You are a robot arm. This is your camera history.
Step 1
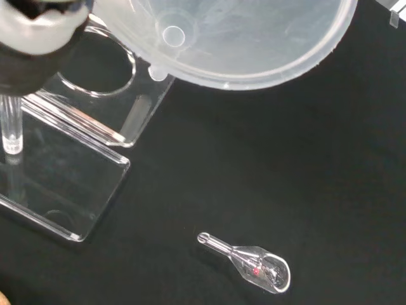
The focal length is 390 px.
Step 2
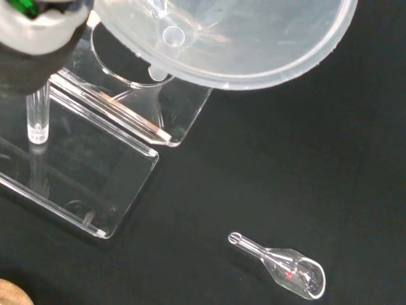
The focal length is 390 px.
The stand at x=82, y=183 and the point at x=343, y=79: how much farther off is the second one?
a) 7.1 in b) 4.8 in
a
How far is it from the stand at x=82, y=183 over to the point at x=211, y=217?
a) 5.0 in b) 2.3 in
a
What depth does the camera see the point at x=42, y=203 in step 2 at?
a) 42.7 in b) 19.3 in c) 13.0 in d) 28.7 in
c
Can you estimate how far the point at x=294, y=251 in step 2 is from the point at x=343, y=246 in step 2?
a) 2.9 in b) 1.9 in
a
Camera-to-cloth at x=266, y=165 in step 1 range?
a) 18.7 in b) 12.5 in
a
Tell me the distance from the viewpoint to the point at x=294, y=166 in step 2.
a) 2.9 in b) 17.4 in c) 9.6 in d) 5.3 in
b
